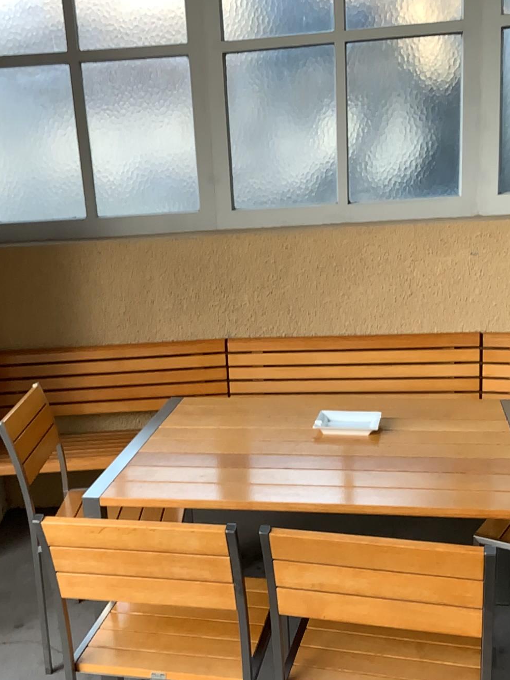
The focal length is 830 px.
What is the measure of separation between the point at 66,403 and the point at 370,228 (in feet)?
5.05

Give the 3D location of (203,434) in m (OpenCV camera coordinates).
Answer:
(-0.16, 0.30, 2.61)

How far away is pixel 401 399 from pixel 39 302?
1.66 m

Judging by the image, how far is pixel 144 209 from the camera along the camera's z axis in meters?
3.79

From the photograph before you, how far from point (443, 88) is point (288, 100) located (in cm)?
65

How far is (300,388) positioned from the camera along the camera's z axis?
3.60 m

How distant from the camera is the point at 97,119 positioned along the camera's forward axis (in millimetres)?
3699

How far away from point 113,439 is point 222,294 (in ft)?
2.60

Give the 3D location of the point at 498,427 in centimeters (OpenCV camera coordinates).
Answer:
(73, 26, 251)

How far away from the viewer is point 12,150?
12.2 ft

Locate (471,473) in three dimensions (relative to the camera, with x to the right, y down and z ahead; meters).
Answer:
(0.57, 0.36, 2.21)

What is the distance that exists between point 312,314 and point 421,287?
48 centimetres

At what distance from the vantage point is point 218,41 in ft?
11.8

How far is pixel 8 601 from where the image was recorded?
10.0ft

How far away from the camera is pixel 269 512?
203 cm

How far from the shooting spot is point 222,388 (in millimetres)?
3651

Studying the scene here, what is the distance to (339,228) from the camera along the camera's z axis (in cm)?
360

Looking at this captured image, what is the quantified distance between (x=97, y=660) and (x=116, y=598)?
26 centimetres
